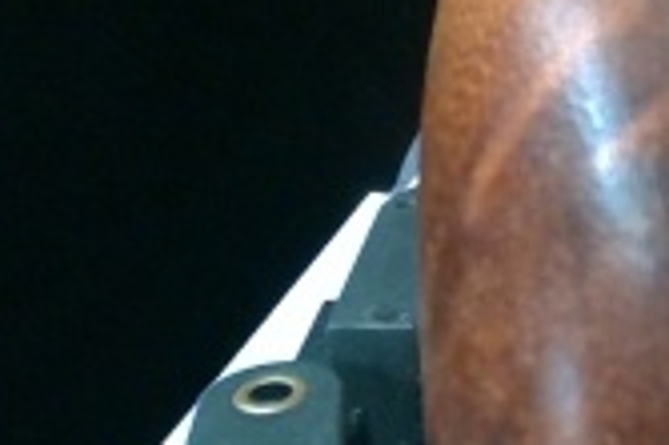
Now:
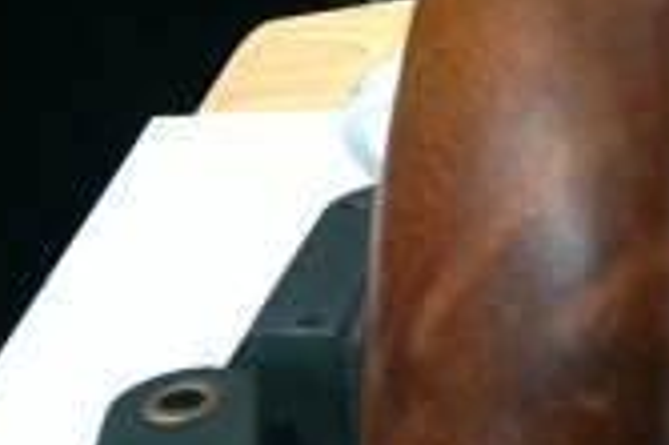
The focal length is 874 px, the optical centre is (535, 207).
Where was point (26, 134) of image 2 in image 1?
[190, 167]
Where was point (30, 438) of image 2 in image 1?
hidden
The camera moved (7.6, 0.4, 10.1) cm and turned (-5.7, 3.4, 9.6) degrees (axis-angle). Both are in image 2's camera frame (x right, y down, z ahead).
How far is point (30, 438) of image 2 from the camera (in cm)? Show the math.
Same point in image 1: hidden, so can't triangulate
Depth ≈ 42.5 cm
